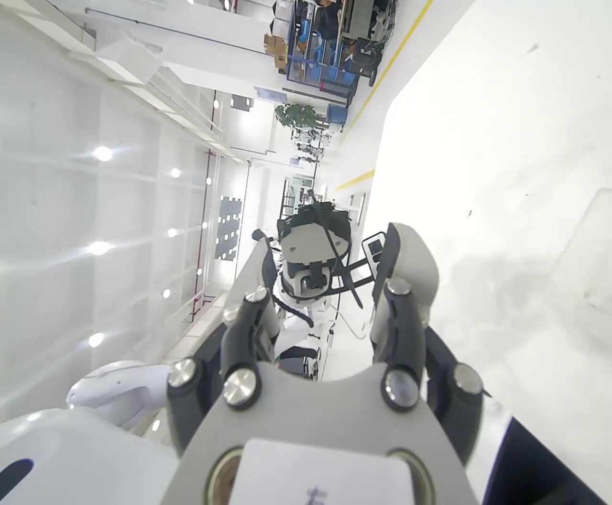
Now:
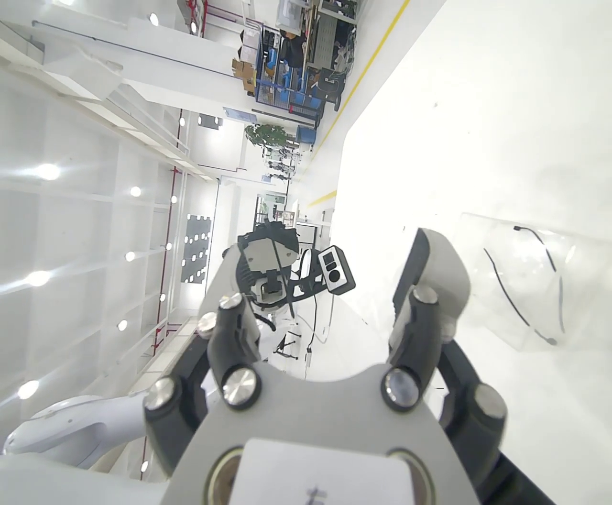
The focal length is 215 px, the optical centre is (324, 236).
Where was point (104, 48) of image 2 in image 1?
[145, 30]
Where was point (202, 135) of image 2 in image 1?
[234, 117]
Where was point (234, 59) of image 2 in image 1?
[266, 34]
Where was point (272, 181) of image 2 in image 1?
[300, 164]
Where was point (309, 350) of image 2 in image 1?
[331, 332]
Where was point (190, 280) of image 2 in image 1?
[223, 257]
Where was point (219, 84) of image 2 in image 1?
[251, 63]
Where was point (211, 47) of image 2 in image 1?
[243, 23]
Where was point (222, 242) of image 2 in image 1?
[252, 223]
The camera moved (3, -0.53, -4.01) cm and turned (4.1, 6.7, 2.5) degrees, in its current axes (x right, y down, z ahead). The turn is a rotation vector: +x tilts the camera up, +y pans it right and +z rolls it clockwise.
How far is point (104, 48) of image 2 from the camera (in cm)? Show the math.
Same point in image 1: (145, 30)
Lens distortion: small
With the camera's turn undone = (145, 30) rotated by (-4.1, -6.7, -2.5) degrees = (103, 46)
Shift in y = 46 - 48 = -2 px, too small to triangulate
Depth by eye ≈ 401.5 cm
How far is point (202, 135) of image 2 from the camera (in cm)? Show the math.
Same point in image 1: (234, 117)
Lens distortion: small
With the camera's turn undone = (234, 117) rotated by (-4.1, -6.7, -2.5) degrees = (202, 135)
Shift in x = 202 - 202 = 0 px, too small to triangulate
Depth by eye ≈ 667.5 cm
